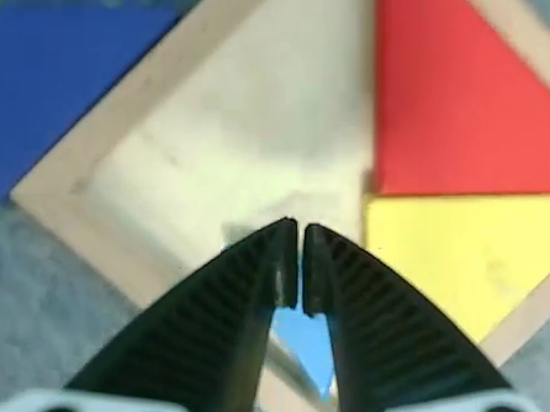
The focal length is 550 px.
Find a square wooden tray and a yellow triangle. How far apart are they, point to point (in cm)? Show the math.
Square wooden tray: pixel (216, 20), depth ≈ 13.0 cm
Yellow triangle: pixel (498, 248), depth ≈ 14.2 cm
Gap across the image ≈ 8.9 cm
Depth gap = 14.2 - 13.0 = 1.2 cm
Distance = √(gap across the image² + depth gap²) = √(8.9² + 1.2²) = 9.0 cm
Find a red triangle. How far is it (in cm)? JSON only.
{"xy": [467, 94], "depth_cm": 13.7}
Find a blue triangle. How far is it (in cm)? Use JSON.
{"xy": [48, 89], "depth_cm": 12.7}
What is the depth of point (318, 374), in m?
0.14
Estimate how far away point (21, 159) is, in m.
0.13
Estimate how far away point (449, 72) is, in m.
0.14
